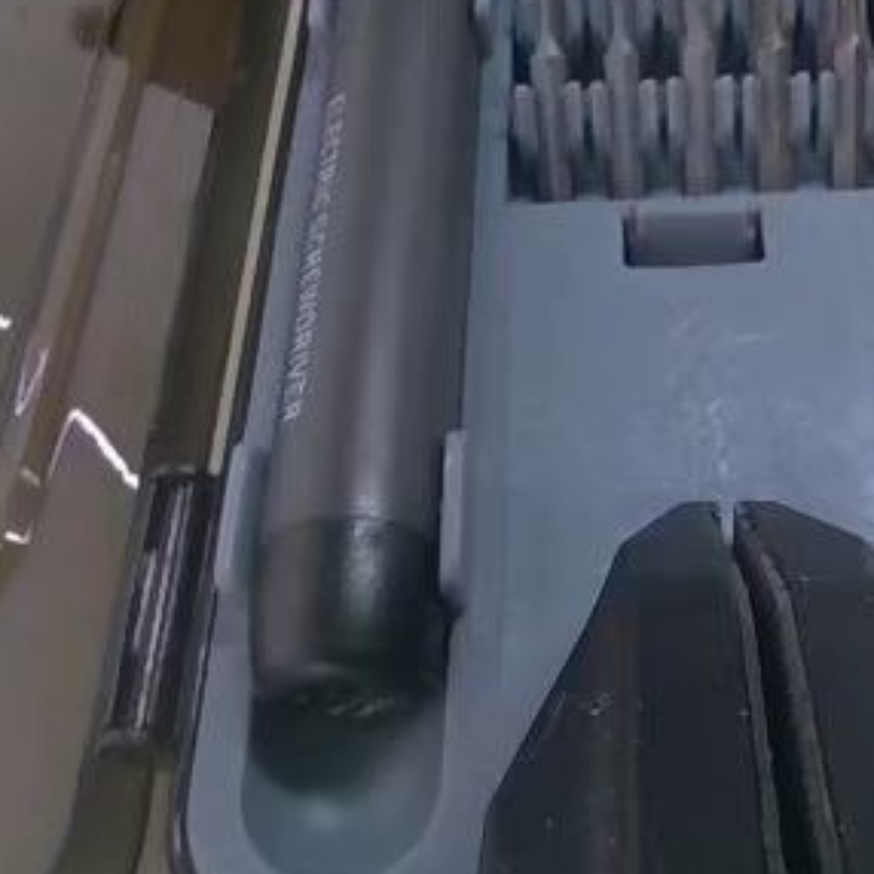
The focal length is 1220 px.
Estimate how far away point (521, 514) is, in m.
0.111
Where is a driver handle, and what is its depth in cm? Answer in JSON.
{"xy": [374, 233], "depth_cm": 11.7}
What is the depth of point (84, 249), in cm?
14.6
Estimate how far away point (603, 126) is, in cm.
13.3
